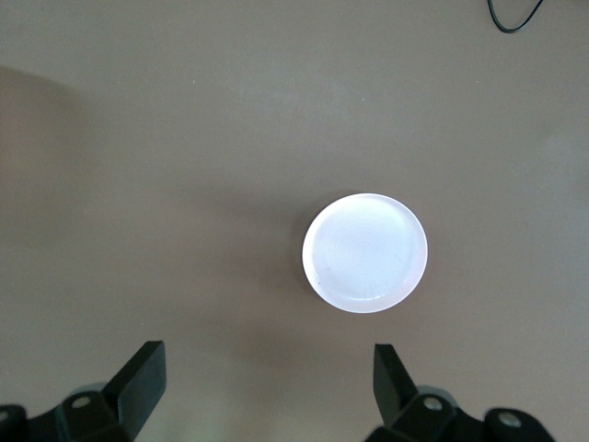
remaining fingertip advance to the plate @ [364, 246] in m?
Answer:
0.377
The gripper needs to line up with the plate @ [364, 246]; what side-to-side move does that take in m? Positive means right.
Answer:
+0.118
